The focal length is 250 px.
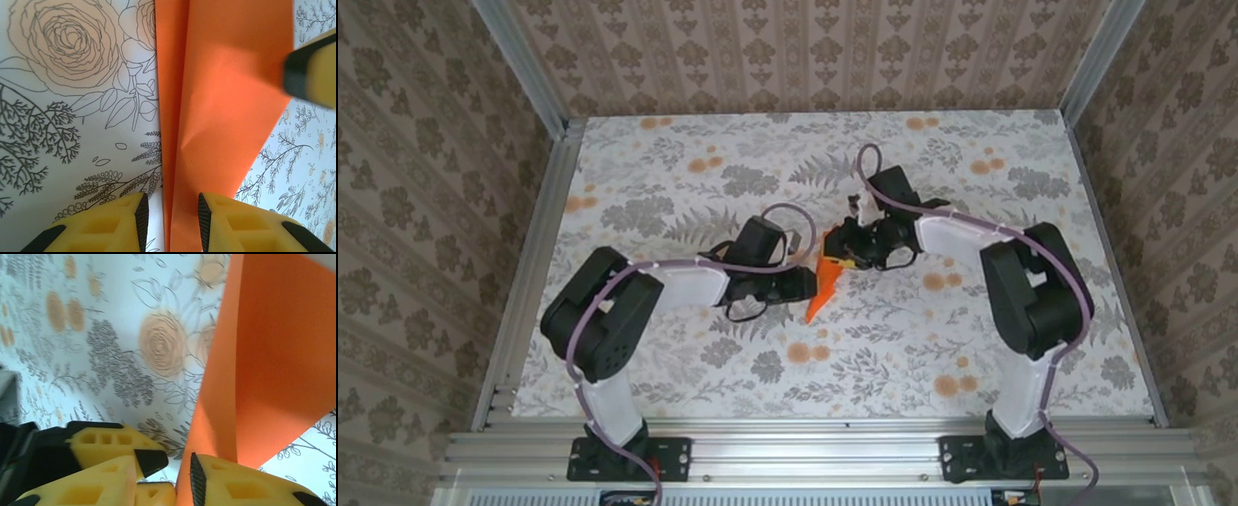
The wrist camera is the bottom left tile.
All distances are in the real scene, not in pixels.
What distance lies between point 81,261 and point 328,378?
0.183 meters

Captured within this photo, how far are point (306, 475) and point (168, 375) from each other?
0.288ft

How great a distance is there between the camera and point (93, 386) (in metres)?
0.225

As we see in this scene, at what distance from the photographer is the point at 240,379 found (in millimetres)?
115

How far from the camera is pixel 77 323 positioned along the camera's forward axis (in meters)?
0.216

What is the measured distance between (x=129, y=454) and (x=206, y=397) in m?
0.067

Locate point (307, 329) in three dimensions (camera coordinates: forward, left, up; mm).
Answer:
(93, -52, 19)

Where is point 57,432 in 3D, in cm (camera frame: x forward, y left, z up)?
(16.2, 7.3, -3.4)

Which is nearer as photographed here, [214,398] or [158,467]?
[214,398]

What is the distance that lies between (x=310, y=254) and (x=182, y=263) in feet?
0.195

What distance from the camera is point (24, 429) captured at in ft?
0.557

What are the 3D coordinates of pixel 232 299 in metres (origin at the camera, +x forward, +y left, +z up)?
(0.111, -0.029, 0.036)

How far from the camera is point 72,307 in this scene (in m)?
0.215

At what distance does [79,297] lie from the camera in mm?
203

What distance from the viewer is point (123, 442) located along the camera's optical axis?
0.565 ft

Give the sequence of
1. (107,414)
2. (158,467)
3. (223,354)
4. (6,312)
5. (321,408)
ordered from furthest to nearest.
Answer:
(6,312)
(107,414)
(158,467)
(223,354)
(321,408)

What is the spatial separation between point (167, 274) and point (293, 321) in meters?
0.072

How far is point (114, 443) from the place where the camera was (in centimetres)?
16.3

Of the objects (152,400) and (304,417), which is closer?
(304,417)

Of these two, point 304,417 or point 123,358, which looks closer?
point 304,417

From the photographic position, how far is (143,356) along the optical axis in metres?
0.167

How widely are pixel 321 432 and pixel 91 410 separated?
0.195 metres

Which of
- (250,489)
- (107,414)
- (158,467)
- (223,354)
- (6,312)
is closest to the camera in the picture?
(250,489)
